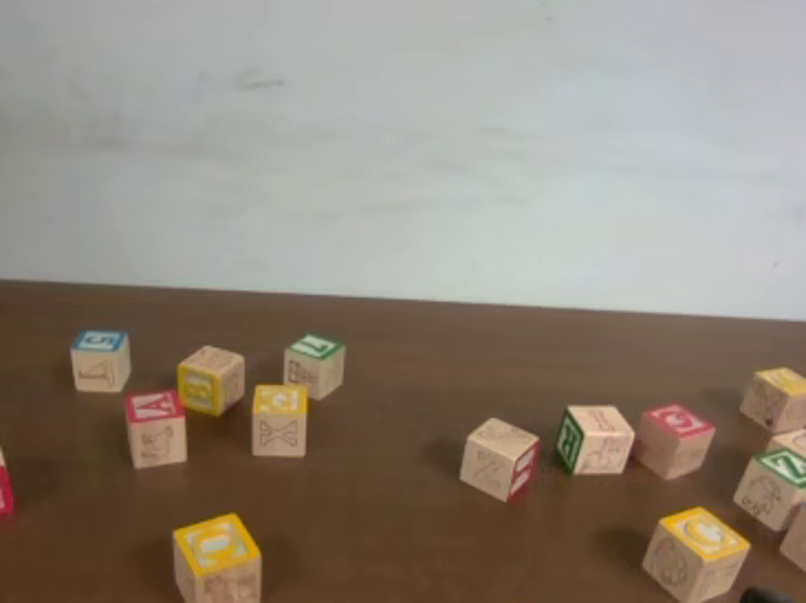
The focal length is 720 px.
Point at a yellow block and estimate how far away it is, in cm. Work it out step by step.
Position in the image: (214, 542)
Endpoints: (183, 555), (247, 533)
Size in the image = sqrt((247 - 183)^2 + (555 - 533)^2) = 68 px
Actual size: about 2.9 cm
Distance = focal length * actual size / size in the image = 720 * 2.9 / 68 = 30.7 cm
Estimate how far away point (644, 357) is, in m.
0.565
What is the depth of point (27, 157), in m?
0.569
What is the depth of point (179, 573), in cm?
32.1
